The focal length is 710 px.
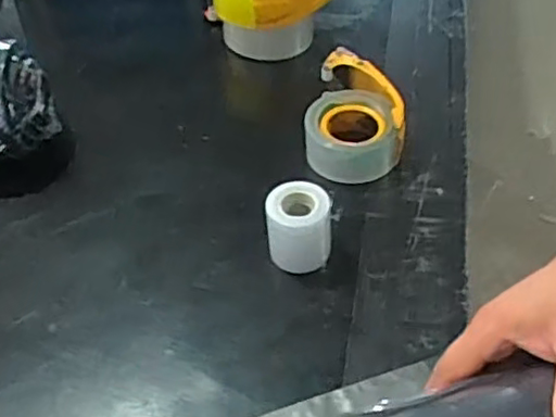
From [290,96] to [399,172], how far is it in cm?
19.6

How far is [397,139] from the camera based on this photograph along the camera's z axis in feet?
2.450

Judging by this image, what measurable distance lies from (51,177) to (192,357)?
321 mm

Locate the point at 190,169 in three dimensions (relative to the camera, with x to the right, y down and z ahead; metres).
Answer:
(-0.099, -0.044, 0.806)

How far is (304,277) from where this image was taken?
685 millimetres

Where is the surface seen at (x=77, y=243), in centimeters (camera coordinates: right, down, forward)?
(-20.5, 3.6, 73.3)

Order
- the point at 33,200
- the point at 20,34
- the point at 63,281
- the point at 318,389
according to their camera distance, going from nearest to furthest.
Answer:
the point at 318,389 → the point at 63,281 → the point at 33,200 → the point at 20,34

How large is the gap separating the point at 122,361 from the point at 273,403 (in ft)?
0.468

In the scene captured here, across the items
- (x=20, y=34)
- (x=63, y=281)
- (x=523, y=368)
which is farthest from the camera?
(x=20, y=34)

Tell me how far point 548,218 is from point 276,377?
5.570 ft

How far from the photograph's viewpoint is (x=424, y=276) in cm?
67.2

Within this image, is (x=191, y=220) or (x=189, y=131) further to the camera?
(x=189, y=131)

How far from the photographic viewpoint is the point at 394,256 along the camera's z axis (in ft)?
2.280

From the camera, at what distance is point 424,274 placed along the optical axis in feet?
2.211

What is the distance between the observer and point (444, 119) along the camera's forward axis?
848 mm

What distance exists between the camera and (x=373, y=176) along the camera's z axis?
2.528 feet

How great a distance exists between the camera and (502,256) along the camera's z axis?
1994mm

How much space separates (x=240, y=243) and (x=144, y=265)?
0.098 metres

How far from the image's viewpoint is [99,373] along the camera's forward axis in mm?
623

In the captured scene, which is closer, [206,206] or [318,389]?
[318,389]

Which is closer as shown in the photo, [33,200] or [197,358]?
[197,358]

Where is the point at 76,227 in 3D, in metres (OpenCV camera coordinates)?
(-0.211, 0.020, 0.752)

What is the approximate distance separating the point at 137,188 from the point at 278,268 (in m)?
0.201
